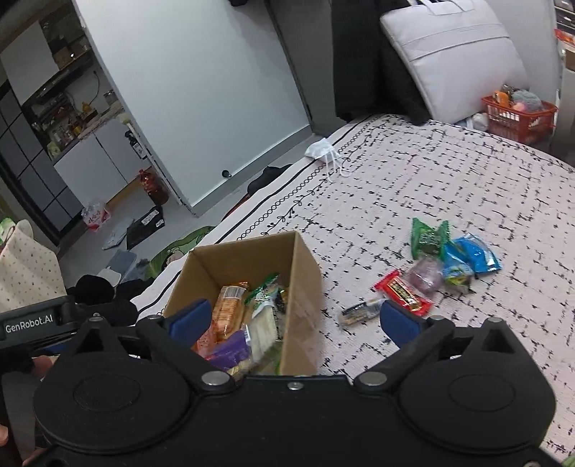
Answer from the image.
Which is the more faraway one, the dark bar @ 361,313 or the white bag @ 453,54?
Probably the white bag.

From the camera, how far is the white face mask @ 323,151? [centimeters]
Around 50.3 centimeters.

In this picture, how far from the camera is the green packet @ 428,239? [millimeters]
Estimated at 299 millimeters.

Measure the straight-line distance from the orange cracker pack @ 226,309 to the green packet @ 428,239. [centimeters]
About 27.0 centimeters, straight-line.

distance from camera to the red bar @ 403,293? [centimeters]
It's about 28.3 centimeters away.

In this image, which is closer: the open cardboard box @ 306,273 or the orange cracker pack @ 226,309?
The open cardboard box.

